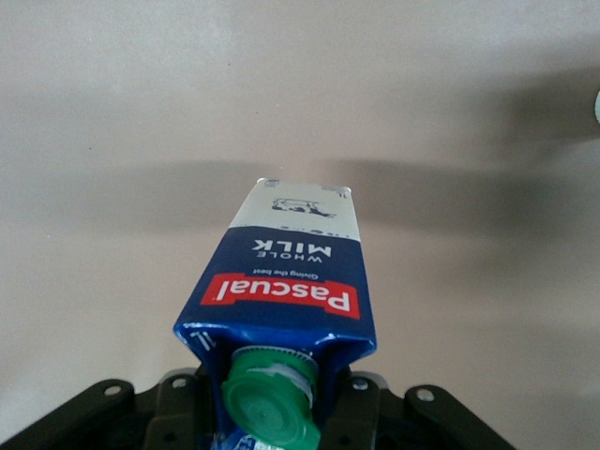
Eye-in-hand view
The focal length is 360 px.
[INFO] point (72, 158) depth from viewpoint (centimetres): 45.7
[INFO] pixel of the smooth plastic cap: (272, 402)
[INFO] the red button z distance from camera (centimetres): Not in frame.
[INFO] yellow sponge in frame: N.
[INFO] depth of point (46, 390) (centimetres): 64.7
